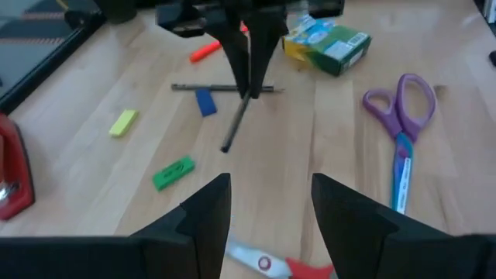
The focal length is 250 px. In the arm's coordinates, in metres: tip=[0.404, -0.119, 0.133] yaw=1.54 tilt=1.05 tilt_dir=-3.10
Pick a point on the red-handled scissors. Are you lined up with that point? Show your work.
Red-handled scissors: pixel (277, 267)
Going straight down, the gripper lands at: (280, 263)
Gap right in the image ≈ -0.003 m
Gap up in the image ≈ -0.003 m
Image right, in the arm's axes = (cos(yaw), sin(yaw)) = (cos(1.54), sin(1.54)) = (0.031, 1.000)
Image up, in the arm's axes = (-sin(yaw), cos(yaw)) = (-1.000, 0.031)
Move = gap right · image right + gap up · image up = -0.003 · (0.031, 1.000) + (-0.003) · (-1.000, 0.031) = (0.003, -0.003) m
Target = tip + move = (0.404, -0.119) + (0.003, -0.003) = (0.407, -0.122) m
Distance to move = √(0.003² + (-0.003)²) = 0.004 m
Lined up (within 0.02 m)? 0.004 < 0.02, so yes
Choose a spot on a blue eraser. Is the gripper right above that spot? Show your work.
Blue eraser: pixel (204, 96)
Going straight down, the gripper lands at: (280, 263)
Gap right in the image ≈ -0.091 m
Gap up in the image ≈ 0.220 m
Image right, in the arm's axes = (cos(yaw), sin(yaw)) = (cos(1.54), sin(1.54)) = (0.031, 1.000)
Image up, in the arm's axes = (-sin(yaw), cos(yaw)) = (-1.000, 0.031)
Move = gap right · image right + gap up · image up = -0.091 · (0.031, 1.000) + 0.220 · (-1.000, 0.031) = (-0.223, -0.084) m
Target = tip + move = (0.404, -0.119) + (-0.223, -0.084) = (0.181, -0.203) m
Distance to move = √((-0.223)² + (-0.084)²) = 0.238 m
Lined up (within 0.02 m)? 0.238 ≥ 0.02, so no
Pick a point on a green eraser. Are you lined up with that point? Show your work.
Green eraser: pixel (181, 167)
Going straight down, the gripper lands at: (280, 263)
Gap right in the image ≈ -0.104 m
Gap up in the image ≈ 0.104 m
Image right, in the arm's axes = (cos(yaw), sin(yaw)) = (cos(1.54), sin(1.54)) = (0.031, 1.000)
Image up, in the arm's axes = (-sin(yaw), cos(yaw)) = (-1.000, 0.031)
Move = gap right · image right + gap up · image up = -0.104 · (0.031, 1.000) + 0.104 · (-1.000, 0.031) = (-0.107, -0.101) m
Target = tip + move = (0.404, -0.119) + (-0.107, -0.101) = (0.297, -0.220) m
Distance to move = √((-0.107)² + (-0.101)²) = 0.147 m
Lined up (within 0.02 m)? 0.147 ≥ 0.02, so no
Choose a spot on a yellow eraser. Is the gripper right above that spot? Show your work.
Yellow eraser: pixel (121, 126)
Going straight down, the gripper lands at: (280, 263)
Gap right in the image ≈ -0.205 m
Gap up in the image ≈ 0.179 m
Image right, in the arm's axes = (cos(yaw), sin(yaw)) = (cos(1.54), sin(1.54)) = (0.031, 1.000)
Image up, in the arm's axes = (-sin(yaw), cos(yaw)) = (-1.000, 0.031)
Move = gap right · image right + gap up · image up = -0.205 · (0.031, 1.000) + 0.179 · (-1.000, 0.031) = (-0.185, -0.199) m
Target = tip + move = (0.404, -0.119) + (-0.185, -0.199) = (0.219, -0.318) m
Distance to move = √((-0.185)² + (-0.199)²) = 0.272 m
Lined up (within 0.02 m)? 0.272 ≥ 0.02, so no
